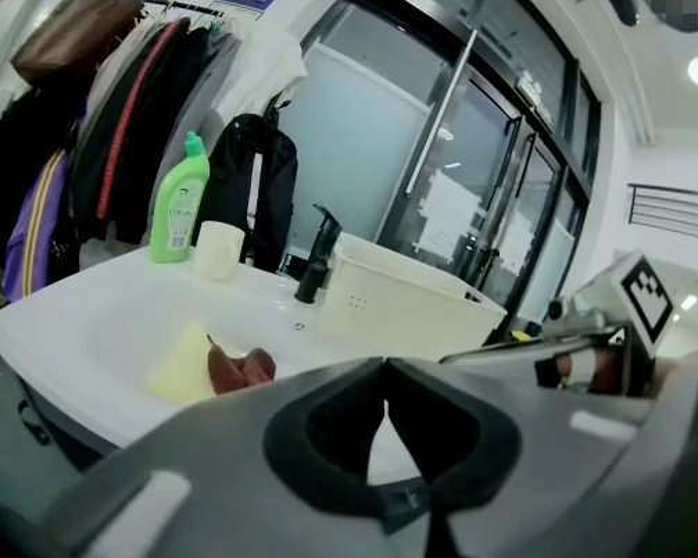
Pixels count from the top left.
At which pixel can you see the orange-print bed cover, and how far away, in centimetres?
not found

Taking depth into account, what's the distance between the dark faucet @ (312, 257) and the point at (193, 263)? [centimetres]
23.5

